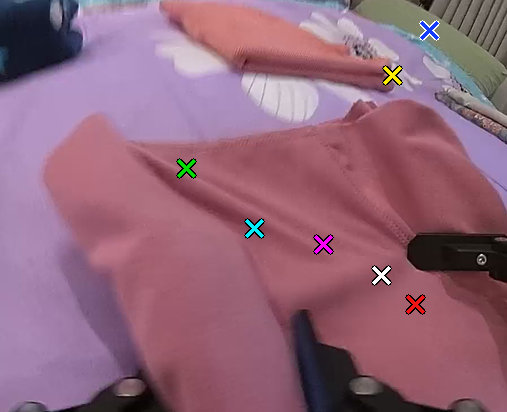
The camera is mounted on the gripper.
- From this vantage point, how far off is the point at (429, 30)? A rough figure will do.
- 0.88 m
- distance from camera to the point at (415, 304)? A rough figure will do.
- 0.14 m
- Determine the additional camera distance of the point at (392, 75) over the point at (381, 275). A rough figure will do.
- 0.39 m
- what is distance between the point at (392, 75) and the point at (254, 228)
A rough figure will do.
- 0.52 m
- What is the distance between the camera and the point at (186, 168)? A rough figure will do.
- 0.15 m
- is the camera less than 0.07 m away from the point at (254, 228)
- nope
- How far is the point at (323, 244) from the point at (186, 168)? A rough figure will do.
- 0.07 m
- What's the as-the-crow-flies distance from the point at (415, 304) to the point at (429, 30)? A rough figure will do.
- 1.06 m
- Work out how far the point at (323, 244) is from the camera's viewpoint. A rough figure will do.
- 0.15 m
